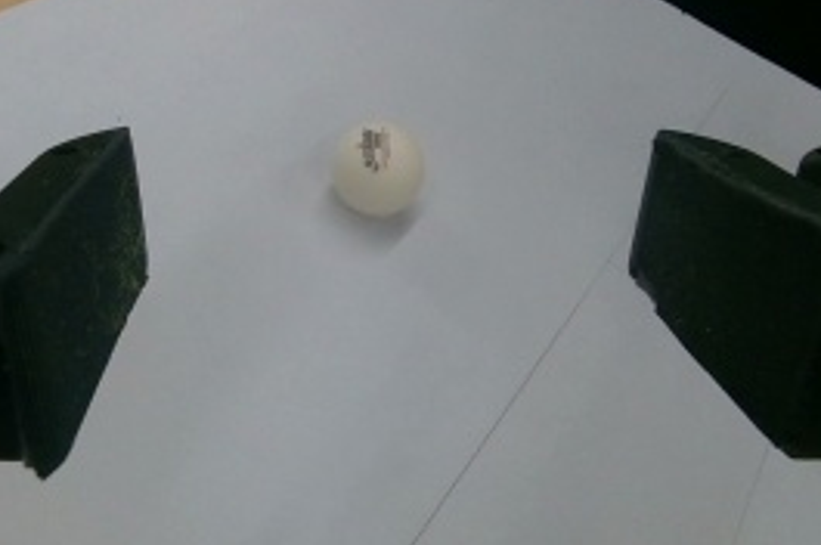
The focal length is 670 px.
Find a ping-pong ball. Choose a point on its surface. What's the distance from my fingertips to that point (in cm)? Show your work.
Where the fingertips would meet: pixel (375, 199), depth ≈ 10.8 cm
Ping-pong ball: pixel (382, 159), depth ≈ 27.1 cm
Ahead = object depth − fingertip depth = 27.1 − 10.8 = 16.3 cm
Right of the fingertips ≈ 1.0 cm
Down from the fingertips ≈ -2.3 cm
Distance = √(ahead² + right² + down²) = √(16.3² + 1.0² + (-2.3)²) = 16.5 cm
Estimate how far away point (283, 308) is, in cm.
26.3
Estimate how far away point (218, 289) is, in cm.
26.2
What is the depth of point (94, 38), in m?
0.333
